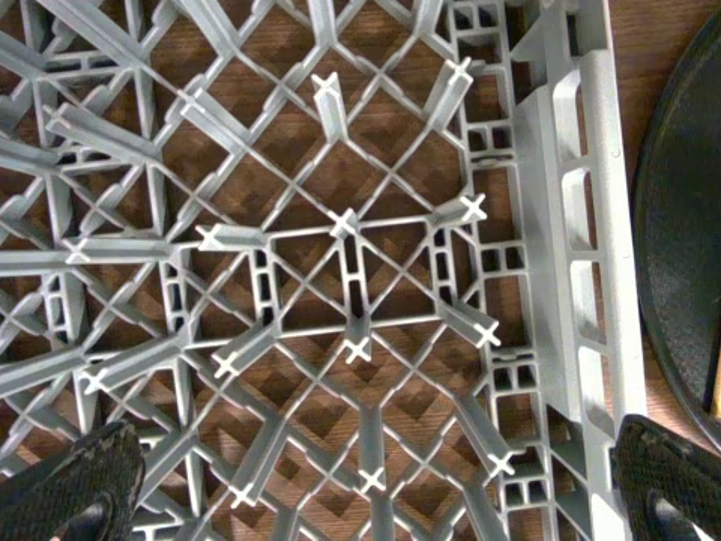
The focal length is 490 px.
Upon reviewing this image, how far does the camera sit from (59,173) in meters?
0.272

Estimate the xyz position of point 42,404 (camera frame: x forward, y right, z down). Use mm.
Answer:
(279, -178, 75)

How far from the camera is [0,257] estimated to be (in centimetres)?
23.2

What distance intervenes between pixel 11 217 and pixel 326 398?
0.661 ft

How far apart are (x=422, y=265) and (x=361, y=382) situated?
7.8cm

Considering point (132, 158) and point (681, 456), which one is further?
point (132, 158)

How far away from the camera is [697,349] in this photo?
28.0cm

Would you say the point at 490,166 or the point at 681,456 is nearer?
the point at 681,456

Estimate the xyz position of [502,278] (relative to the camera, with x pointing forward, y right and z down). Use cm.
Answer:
(27.9, 8.2, 0.5)

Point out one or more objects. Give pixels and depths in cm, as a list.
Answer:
- lattice floor (337,286): 28.0 cm

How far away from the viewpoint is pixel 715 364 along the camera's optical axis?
28.1cm

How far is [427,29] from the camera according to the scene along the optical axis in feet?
0.864

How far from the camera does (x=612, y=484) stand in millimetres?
209

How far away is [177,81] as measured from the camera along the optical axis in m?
0.281

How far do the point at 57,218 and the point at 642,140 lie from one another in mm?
333

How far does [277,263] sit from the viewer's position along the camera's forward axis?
27.7 cm

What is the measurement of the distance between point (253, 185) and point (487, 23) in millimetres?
161

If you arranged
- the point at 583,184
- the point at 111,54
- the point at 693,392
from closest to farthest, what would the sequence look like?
1. the point at 583,184
2. the point at 111,54
3. the point at 693,392
